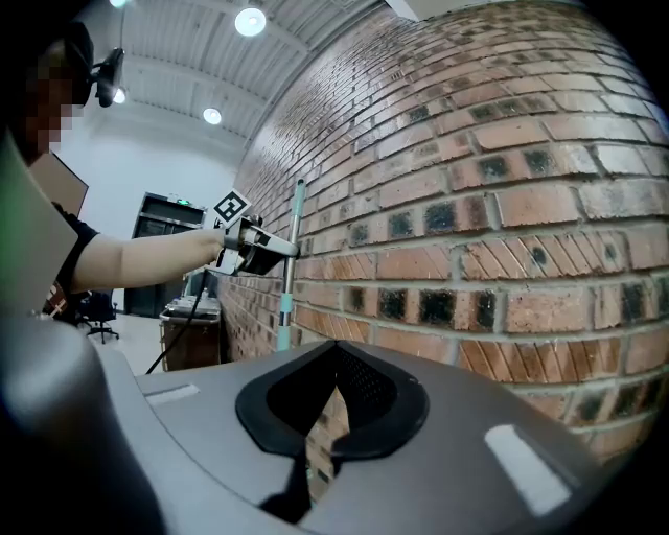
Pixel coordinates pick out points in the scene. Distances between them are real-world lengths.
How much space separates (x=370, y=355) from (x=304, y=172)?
0.596 meters

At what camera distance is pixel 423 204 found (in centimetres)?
21.5

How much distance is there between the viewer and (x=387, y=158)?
0.274 meters

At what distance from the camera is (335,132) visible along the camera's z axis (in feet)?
1.401

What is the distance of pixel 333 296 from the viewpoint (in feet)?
1.049

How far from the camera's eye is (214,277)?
7.107 feet

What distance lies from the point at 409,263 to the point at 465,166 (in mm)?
172

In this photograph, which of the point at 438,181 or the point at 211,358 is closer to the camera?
the point at 438,181

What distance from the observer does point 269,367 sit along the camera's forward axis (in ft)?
0.218

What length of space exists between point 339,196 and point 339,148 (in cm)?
17.6

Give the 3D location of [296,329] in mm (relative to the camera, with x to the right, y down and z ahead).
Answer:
(-110, 177, 400)

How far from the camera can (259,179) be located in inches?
42.60

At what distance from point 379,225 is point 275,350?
1.648 ft

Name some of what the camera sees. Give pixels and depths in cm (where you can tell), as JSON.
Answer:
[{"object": "upright mop", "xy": [295, 208], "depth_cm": 32.4}, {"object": "cabinet", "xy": [192, 335]}, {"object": "wall", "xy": [503, 241]}]

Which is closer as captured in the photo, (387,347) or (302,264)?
(387,347)

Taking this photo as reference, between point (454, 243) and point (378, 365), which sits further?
point (454, 243)

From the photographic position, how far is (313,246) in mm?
400

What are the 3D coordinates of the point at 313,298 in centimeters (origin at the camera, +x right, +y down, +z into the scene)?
(-5.7, 8.1, 36.7)
